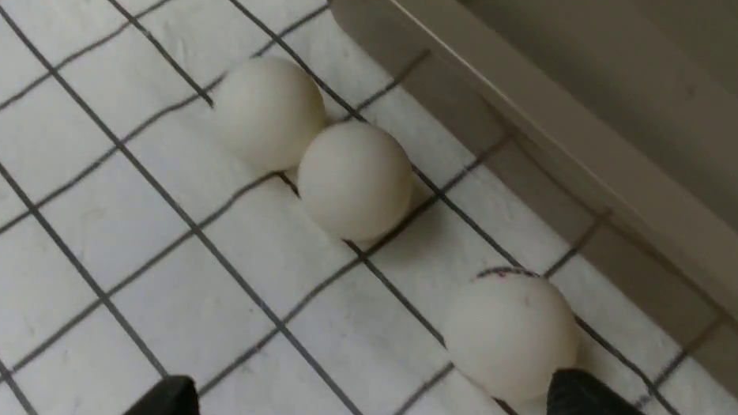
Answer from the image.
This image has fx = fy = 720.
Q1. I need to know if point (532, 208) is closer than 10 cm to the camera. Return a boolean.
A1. false

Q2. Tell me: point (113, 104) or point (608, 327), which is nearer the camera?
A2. point (608, 327)

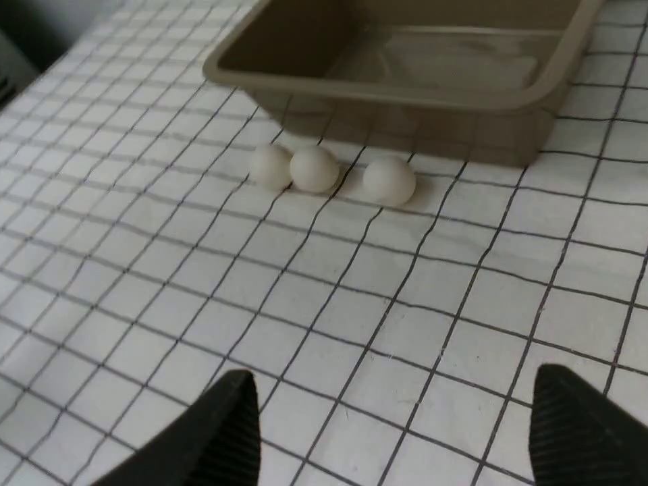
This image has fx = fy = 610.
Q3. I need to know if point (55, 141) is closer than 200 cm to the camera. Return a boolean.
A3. true

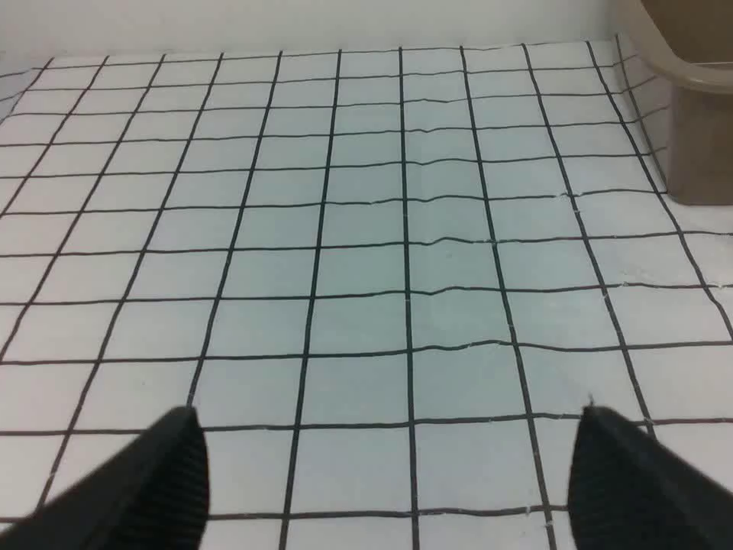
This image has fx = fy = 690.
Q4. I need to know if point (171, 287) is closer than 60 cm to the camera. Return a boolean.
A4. true

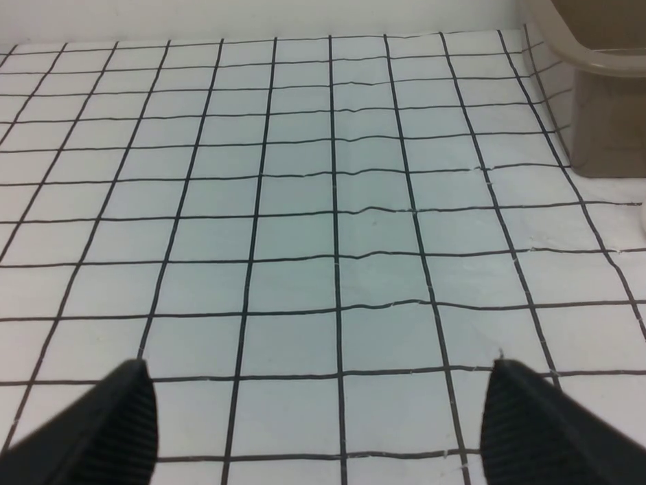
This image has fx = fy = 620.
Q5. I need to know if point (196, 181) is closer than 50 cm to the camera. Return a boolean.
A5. true

